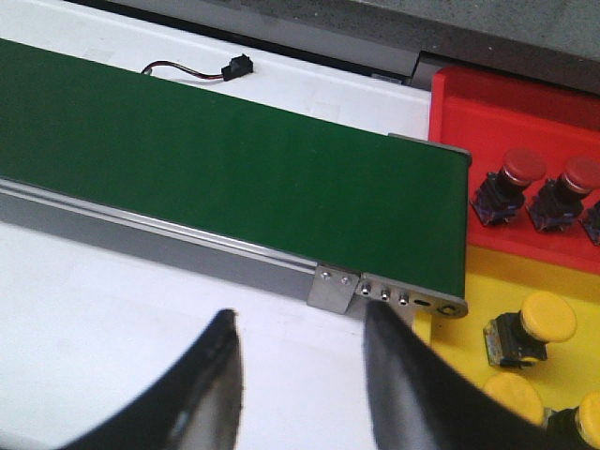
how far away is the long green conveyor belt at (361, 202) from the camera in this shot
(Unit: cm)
38.0
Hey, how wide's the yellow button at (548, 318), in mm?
36
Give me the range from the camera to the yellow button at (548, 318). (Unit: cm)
32.7
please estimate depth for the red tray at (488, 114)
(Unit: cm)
55.7
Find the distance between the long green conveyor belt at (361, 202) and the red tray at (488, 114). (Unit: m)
0.272
